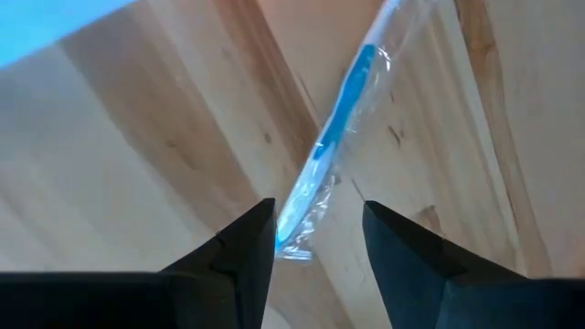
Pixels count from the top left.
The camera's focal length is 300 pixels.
How far away does the wrapped blue toothbrush at x=334, y=137 sit from the point where this was shot?
15.6 cm.

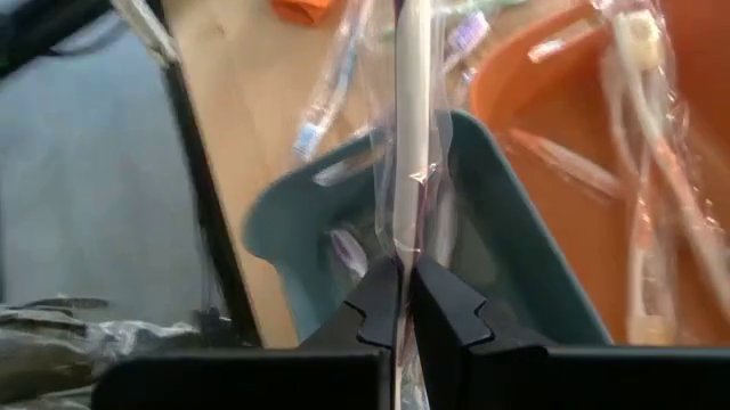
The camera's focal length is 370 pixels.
How far away does the spot at pixel x=58, y=103 sit from the point where this was shot?
145.5 cm.

